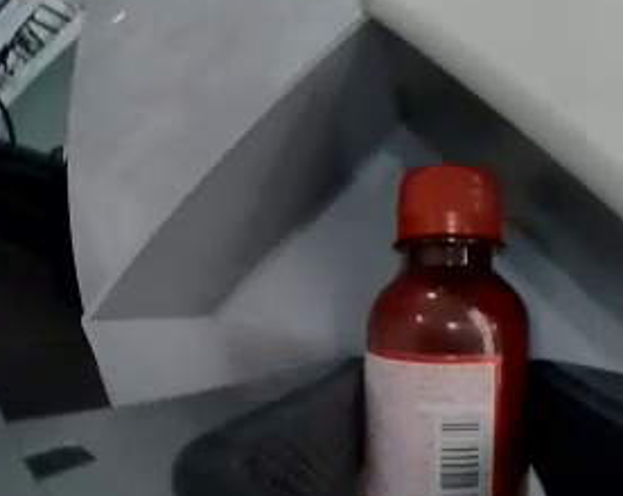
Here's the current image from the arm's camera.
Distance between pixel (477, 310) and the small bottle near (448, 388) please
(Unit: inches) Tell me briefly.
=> The 3D distance between pixel (477, 310) and the small bottle near (448, 388) comes to 0.7 in.
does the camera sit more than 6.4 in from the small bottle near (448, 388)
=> No.
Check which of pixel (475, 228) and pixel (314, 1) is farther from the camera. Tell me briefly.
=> Measured from the camera, the farther of pixel (475, 228) and pixel (314, 1) is pixel (314, 1).
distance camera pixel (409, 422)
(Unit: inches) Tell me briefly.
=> Looking through the camera, pixel (409, 422) is about 2.8 in away.
